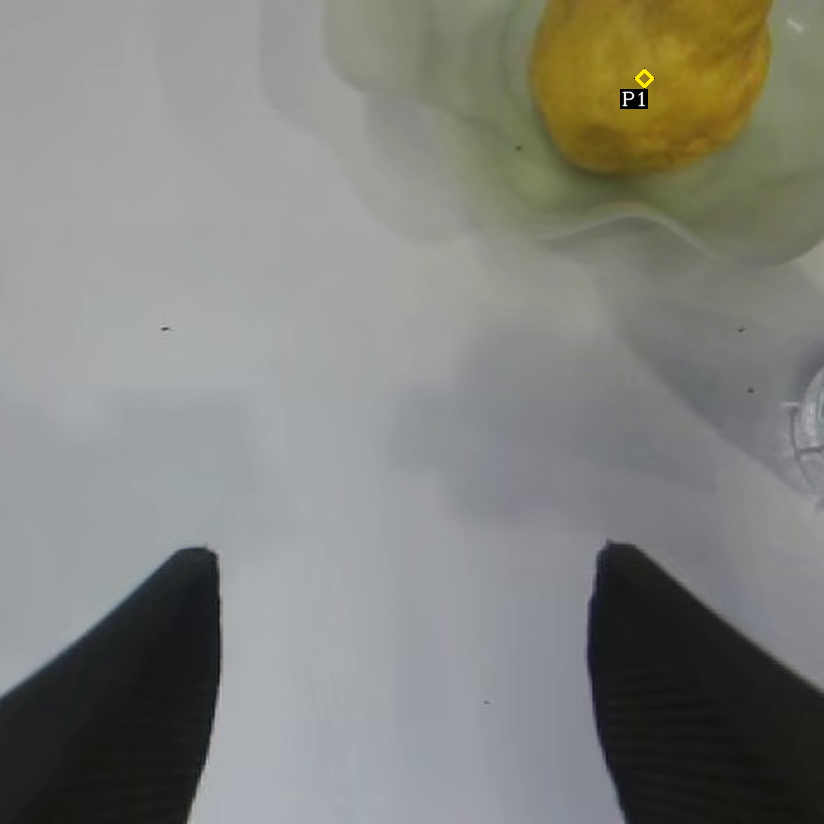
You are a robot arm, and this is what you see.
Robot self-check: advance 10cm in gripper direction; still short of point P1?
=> Yep.
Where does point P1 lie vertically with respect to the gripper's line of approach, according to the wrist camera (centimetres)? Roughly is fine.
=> Up by 7cm.
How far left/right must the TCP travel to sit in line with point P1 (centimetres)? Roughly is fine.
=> Right by 7cm.
